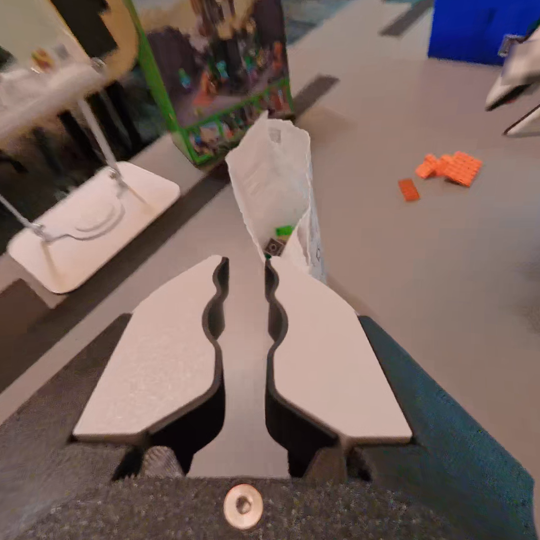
Between the white document stand @ [93, 223] and the blue bin @ [481, 10], the one more in the foreground is the white document stand.
Between the blue bin @ [481, 10] and the white paper bag @ [274, 186], the distance is 0.551 meters.
With the white paper bag @ [274, 186] set to zero depth, the green lego box @ [210, 35] sits at 0.181 meters.
